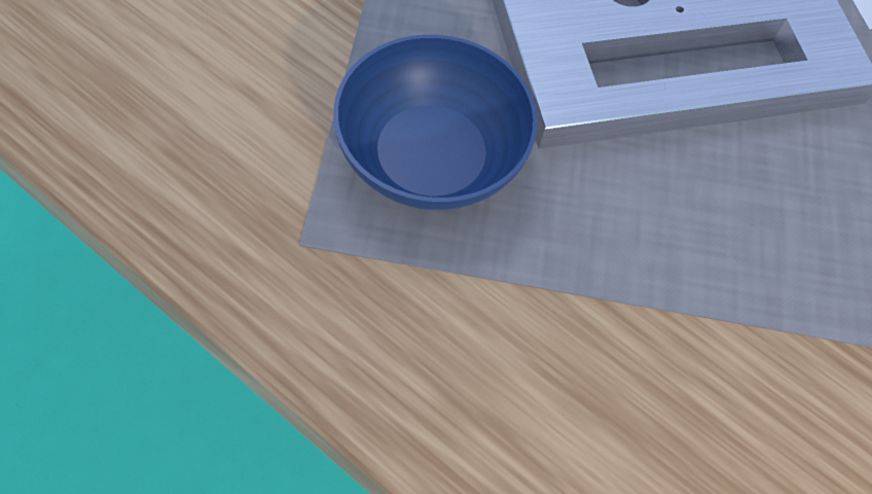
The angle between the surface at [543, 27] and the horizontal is 0°.
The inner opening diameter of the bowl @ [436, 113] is 80 mm.
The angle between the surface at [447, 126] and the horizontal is 0°.
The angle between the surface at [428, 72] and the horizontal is 52°.
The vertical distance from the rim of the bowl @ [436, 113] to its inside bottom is 26 mm.
